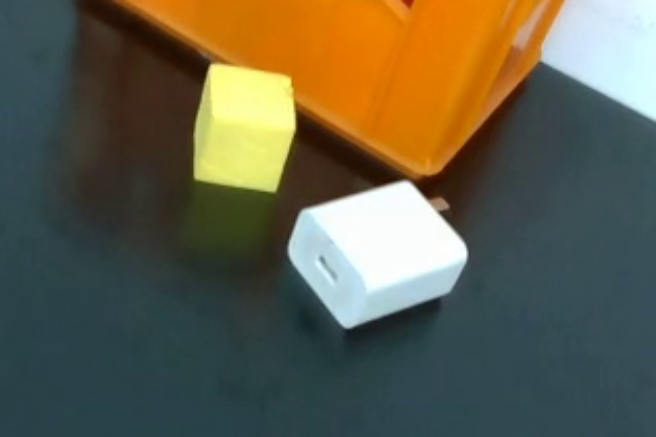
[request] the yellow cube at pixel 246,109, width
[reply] Roughly 1.5 inches.
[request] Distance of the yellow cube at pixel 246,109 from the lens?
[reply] It's 19.5 inches away.
